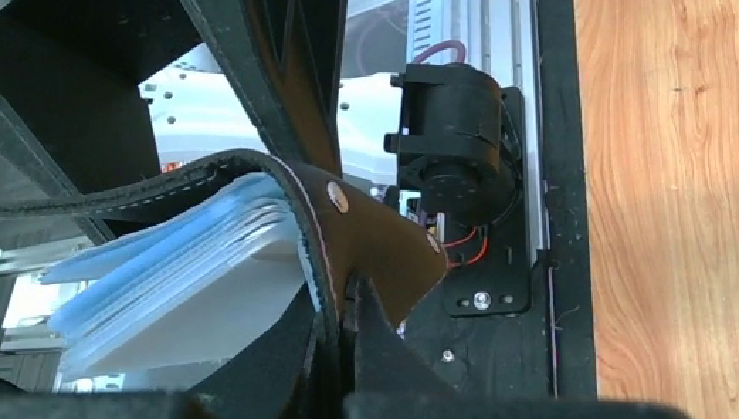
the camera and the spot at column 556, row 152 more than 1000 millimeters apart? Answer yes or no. no
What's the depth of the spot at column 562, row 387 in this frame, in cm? 43.6 centimeters
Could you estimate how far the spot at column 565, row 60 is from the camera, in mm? 539 millimeters
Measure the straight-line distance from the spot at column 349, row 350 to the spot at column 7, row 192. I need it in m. 3.119 meters
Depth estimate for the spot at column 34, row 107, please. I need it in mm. 154 millimeters
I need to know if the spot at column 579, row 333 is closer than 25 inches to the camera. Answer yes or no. yes
